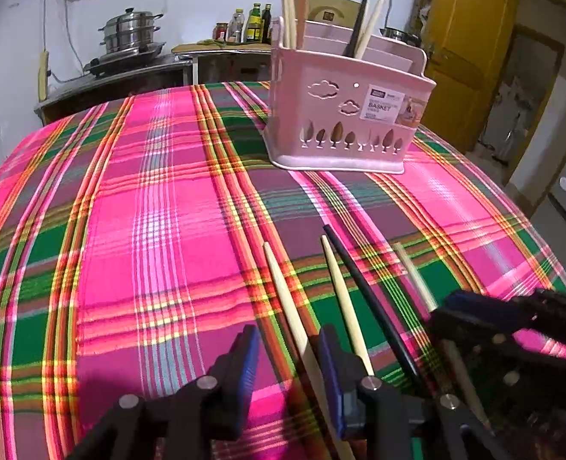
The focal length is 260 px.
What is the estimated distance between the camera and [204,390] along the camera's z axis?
6.8 cm

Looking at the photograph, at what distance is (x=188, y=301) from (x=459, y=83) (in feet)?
6.223

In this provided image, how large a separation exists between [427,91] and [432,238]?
0.459ft

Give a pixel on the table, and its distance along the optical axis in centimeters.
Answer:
(120, 228), 16.4 centimeters

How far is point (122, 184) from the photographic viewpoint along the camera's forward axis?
0.661 ft

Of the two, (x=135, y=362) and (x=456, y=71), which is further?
(x=456, y=71)

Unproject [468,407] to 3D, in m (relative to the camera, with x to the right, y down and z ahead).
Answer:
(0.107, 0.096, 0.096)

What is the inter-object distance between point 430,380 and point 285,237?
0.413 feet

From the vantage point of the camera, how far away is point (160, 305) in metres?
0.128

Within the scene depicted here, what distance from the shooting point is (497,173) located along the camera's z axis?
94.38 inches

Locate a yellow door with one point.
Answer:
(467, 52)

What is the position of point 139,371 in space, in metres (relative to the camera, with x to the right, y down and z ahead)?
(-0.071, 0.066, 0.100)

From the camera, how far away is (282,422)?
3.68 inches

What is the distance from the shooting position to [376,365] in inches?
4.58

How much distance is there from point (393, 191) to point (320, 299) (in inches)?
5.60

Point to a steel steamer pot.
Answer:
(131, 35)

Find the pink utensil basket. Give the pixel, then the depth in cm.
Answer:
(347, 112), 20.9 cm

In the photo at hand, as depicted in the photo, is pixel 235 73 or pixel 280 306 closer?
pixel 280 306

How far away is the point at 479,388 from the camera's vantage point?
0.104m

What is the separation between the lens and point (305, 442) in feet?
0.286

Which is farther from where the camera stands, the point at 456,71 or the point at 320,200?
the point at 456,71
